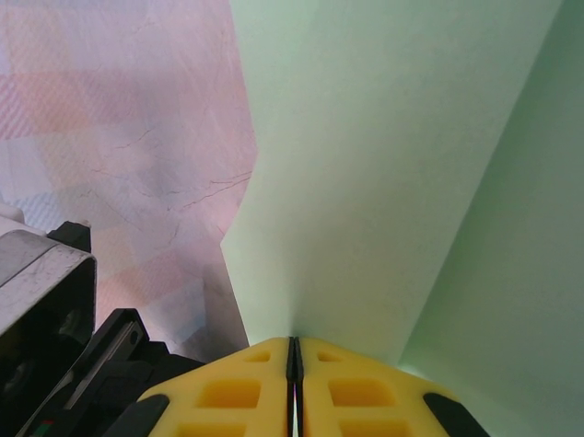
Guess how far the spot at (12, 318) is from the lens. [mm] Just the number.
78
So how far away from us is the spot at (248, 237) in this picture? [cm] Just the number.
11.1
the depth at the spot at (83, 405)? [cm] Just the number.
12.1
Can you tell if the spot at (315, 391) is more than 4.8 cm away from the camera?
Yep.
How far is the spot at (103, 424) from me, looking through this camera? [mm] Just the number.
122
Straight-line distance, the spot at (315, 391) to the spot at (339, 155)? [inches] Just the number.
1.9
